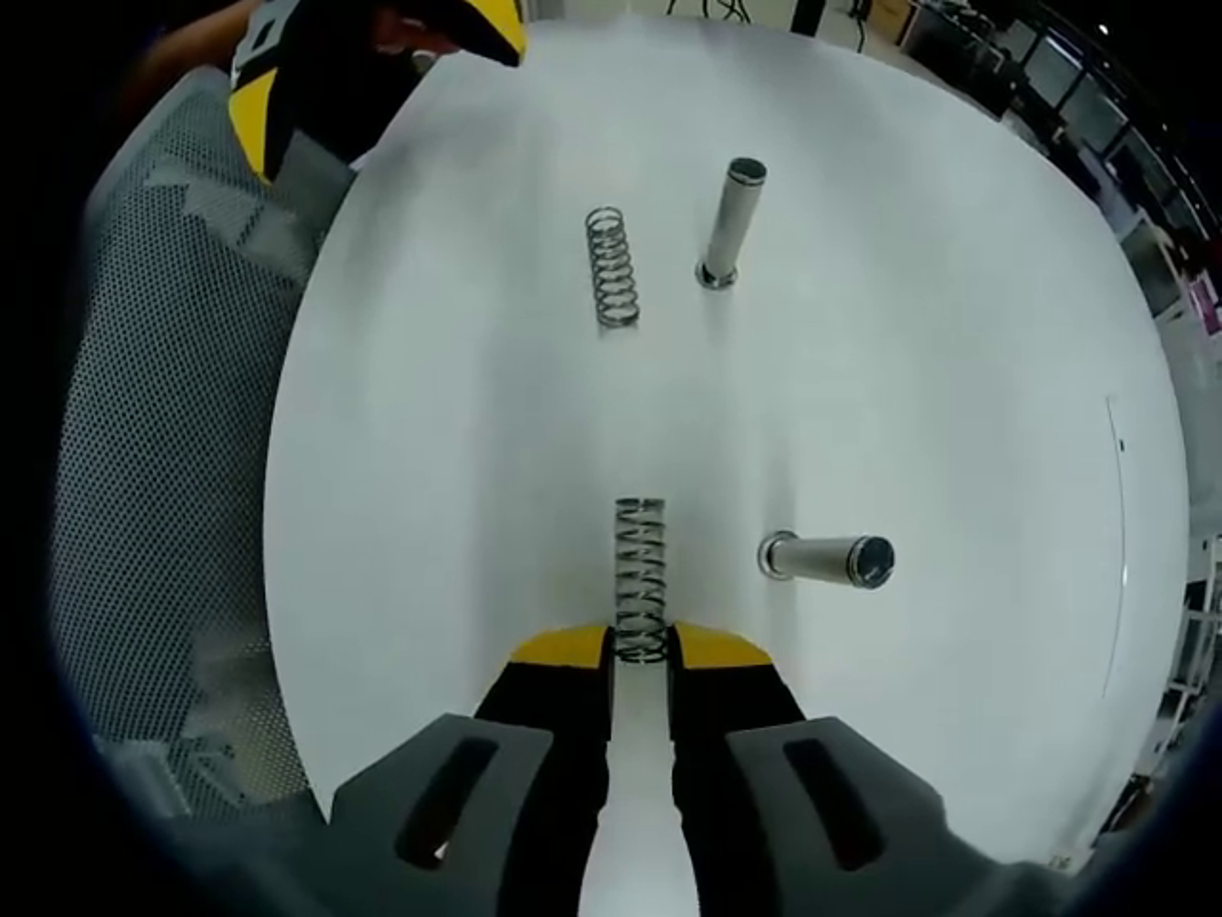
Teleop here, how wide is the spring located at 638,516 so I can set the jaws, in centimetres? Around 1.6 centimetres across.
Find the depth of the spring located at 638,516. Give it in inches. Depth: 5.1 inches.
